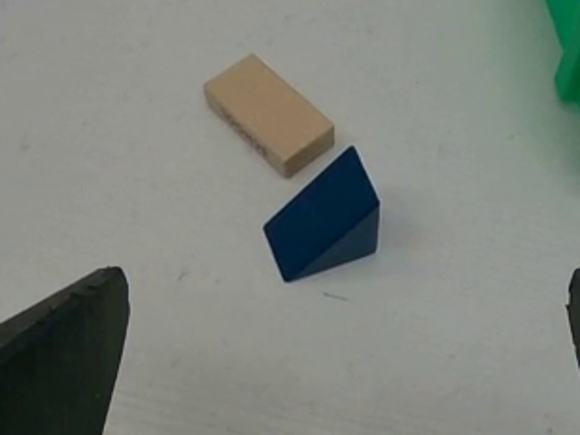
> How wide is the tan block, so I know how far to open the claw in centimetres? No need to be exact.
Measured across, the tan block comes to 3 cm.
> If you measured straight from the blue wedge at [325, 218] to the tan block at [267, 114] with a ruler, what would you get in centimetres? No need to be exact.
The segment joining the blue wedge and the tan block has a length of 7 cm.
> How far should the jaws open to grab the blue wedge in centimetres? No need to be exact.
The span of the blue wedge from edge to edge is 3 cm.
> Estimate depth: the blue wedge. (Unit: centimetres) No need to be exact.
The depth at the blue wedge is 29 cm.
